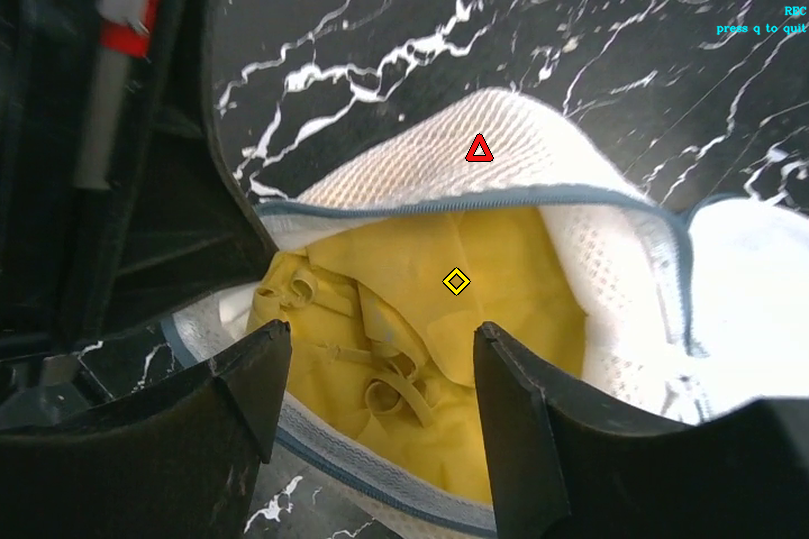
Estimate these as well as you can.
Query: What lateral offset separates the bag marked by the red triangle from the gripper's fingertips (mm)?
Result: Around 36 millimeters right.
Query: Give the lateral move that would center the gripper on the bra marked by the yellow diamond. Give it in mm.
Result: 29 millimeters right or so.
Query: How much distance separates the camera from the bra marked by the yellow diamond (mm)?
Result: Around 189 millimeters.
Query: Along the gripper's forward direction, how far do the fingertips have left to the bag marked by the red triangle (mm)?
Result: About 66 millimeters.
